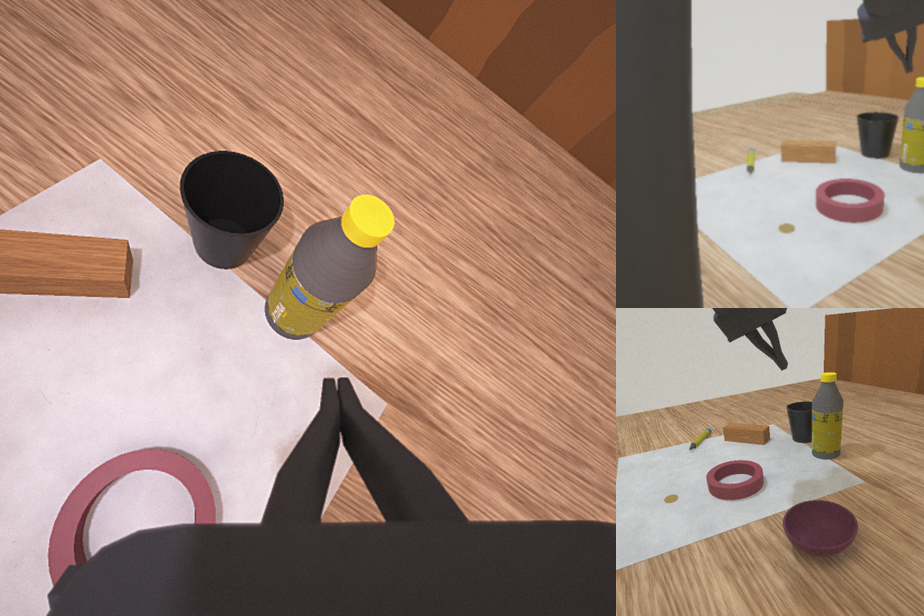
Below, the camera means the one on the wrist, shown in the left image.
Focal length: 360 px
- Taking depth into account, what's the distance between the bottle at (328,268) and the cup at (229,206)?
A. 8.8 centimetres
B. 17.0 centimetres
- B
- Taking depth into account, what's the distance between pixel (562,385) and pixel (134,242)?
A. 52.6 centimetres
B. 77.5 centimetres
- A
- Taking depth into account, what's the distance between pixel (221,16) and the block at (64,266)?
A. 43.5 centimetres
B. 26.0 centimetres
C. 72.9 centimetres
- A
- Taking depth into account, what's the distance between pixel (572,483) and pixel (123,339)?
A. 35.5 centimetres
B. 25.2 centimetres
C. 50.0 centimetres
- C
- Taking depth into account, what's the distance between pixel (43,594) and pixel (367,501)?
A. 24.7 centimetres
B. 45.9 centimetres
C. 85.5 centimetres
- A
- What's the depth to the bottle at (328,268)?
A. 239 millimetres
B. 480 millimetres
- A
